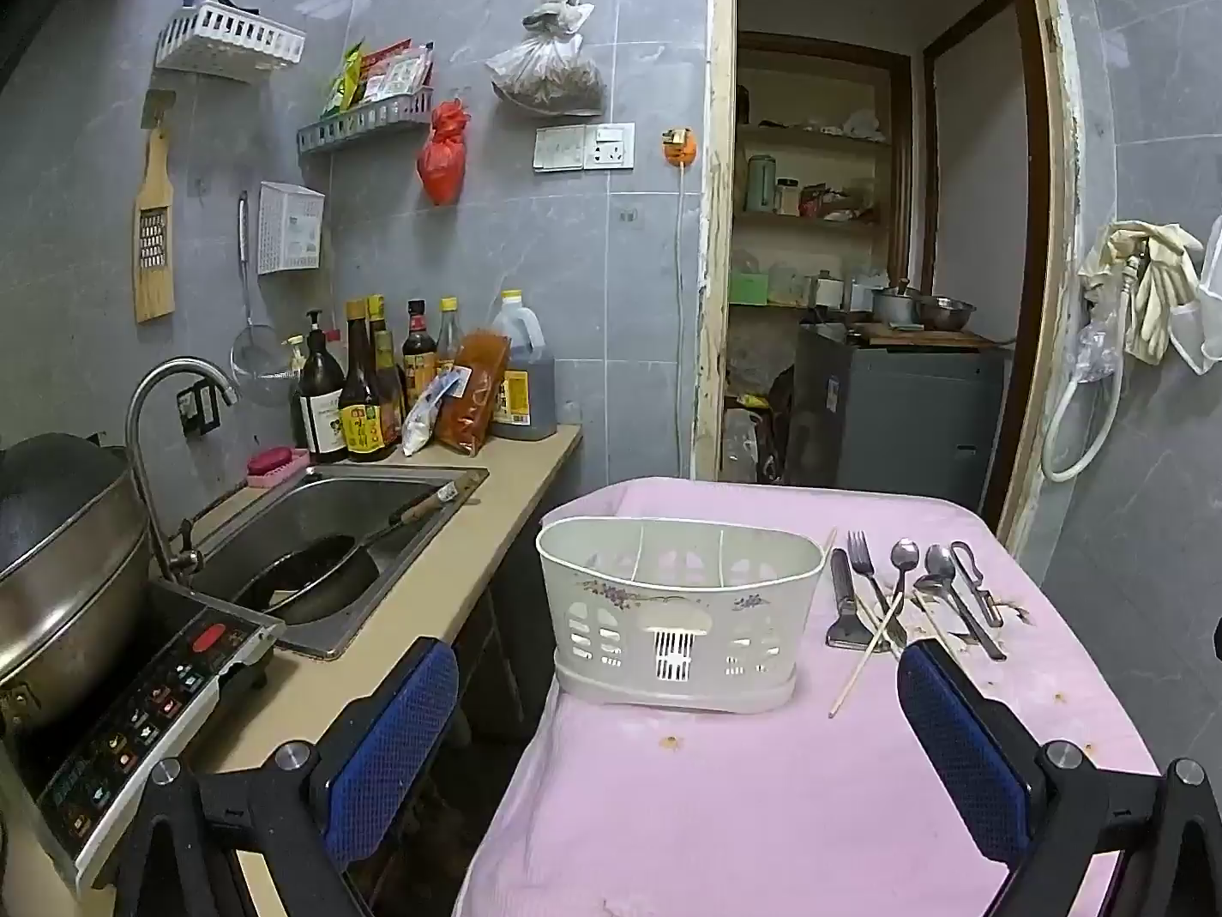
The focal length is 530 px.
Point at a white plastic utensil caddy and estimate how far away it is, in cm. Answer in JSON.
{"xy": [674, 613], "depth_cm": 32.7}
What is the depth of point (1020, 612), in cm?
46.2
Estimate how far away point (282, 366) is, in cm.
73.4
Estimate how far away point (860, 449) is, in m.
1.331
